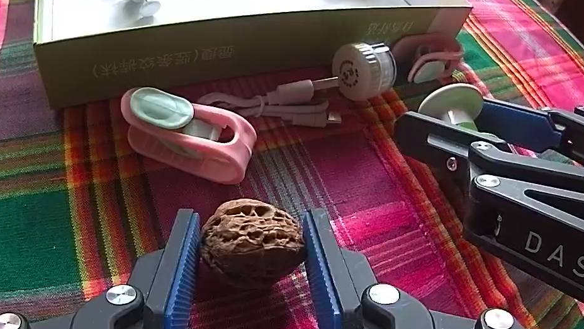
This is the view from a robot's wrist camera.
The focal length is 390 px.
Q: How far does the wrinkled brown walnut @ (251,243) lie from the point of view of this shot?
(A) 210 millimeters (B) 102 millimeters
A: B
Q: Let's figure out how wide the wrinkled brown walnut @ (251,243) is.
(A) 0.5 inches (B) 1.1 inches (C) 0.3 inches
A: B
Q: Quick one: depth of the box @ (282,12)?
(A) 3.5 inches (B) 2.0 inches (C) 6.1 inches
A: C
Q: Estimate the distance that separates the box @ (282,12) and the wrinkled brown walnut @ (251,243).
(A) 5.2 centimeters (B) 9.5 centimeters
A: B
